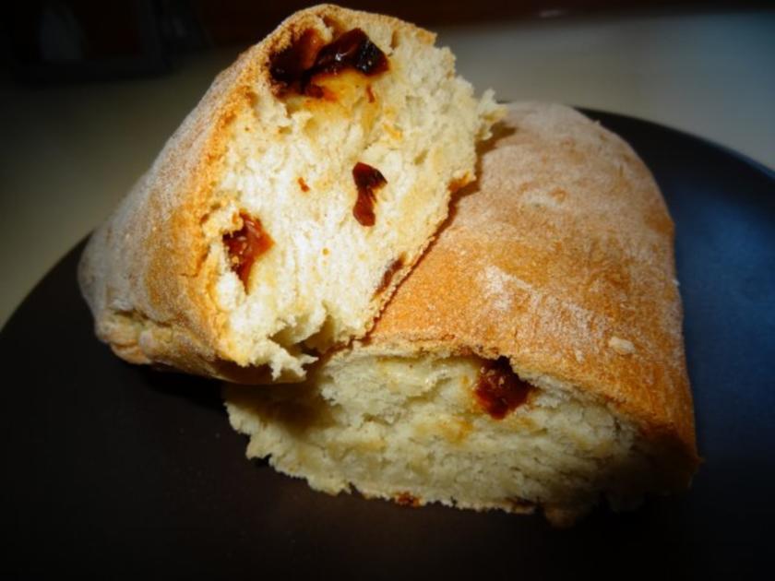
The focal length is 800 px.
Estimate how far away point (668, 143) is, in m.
0.211
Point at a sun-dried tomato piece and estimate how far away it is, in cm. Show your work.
Position in the image: (325, 61)
Edge pixels: (269, 72), (381, 50)
Size in the image = √((381 - 269)² + (72 - 50)²) = 114 px
Physical size ≈ 2.1 cm
Depth = focal length × physical size / size in the image = 800 × 2.1 / 114 = 14.7 cm
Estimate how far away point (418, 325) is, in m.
0.142
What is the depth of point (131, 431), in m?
0.171
